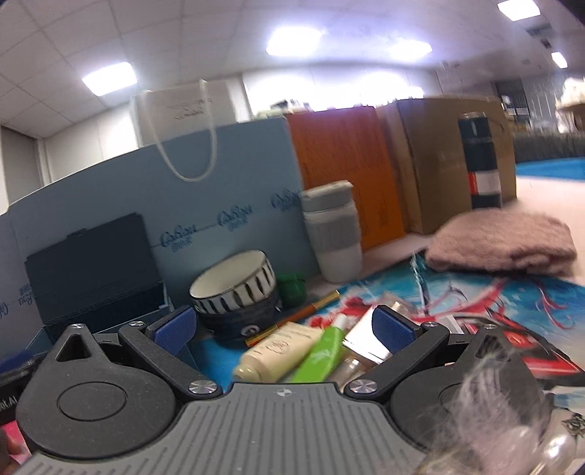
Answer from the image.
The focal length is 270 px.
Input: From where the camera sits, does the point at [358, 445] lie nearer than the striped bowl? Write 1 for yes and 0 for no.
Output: 1
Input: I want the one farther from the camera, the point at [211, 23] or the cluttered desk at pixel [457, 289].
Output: Looks like the point at [211, 23].
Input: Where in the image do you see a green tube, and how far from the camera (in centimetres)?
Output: [322, 353], 24.2 cm
